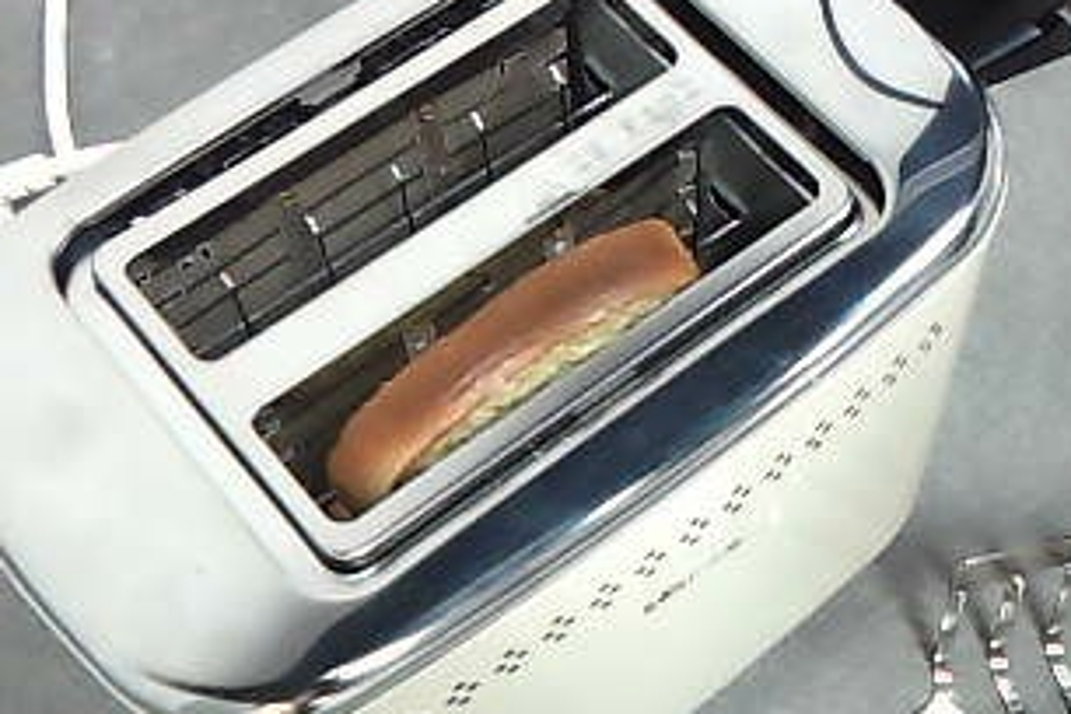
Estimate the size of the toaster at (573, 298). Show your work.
Real span ≈ 24.7 cm
Endpoints: (85, 665), (925, 35)
Span in the image = √((925 - 85)² + (665 - 35)²) = 1050 px
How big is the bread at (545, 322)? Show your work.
Real span ≈ 9.6 cm
Endpoints: (325, 473), (675, 234)
Span in the image = √((675 - 325)² + (473 - 234)²) = 424 px
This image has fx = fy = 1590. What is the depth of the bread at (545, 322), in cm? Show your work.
Depth = focal length · real span / span in the image = 1590 · 9.6 / 424 = 36.0 cm
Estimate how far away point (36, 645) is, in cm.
52.6
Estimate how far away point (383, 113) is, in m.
0.391
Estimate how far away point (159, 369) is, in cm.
35.3
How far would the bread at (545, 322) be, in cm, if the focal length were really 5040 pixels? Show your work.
Depth = focal length · real span / span in the image = 5040 · 9.6 / 424 = 114.1 cm
